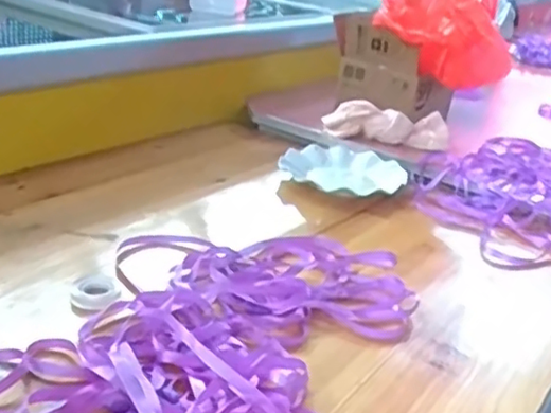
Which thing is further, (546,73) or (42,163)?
(546,73)

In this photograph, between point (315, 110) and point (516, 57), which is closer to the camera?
point (315, 110)

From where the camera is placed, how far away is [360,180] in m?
1.016

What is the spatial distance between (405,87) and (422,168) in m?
0.195

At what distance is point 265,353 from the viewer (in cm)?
52.9

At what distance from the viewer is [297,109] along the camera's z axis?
4.043 ft

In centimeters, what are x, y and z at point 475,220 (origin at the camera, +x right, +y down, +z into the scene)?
(27.3, 1.9, 91.8)

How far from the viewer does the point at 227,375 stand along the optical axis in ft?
1.735

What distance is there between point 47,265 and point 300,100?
0.676m

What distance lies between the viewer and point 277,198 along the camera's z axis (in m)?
0.960

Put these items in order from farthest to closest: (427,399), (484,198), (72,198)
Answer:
(484,198) > (72,198) > (427,399)

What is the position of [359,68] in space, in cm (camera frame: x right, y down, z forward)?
(14.9, -24.4, 118.8)

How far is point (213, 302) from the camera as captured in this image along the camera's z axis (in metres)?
0.654

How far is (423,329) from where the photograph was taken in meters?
0.650

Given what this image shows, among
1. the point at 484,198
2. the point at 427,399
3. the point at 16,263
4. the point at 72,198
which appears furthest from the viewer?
the point at 484,198

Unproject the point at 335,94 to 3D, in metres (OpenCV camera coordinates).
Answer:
(0.109, -0.203, 1.223)

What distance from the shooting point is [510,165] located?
104.2 centimetres

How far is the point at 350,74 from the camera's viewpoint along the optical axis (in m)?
1.197

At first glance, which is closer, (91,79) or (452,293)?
(452,293)

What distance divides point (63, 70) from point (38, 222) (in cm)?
27.5

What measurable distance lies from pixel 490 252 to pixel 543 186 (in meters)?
0.200

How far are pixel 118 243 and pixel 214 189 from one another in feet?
0.681

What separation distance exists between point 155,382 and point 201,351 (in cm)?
5.0
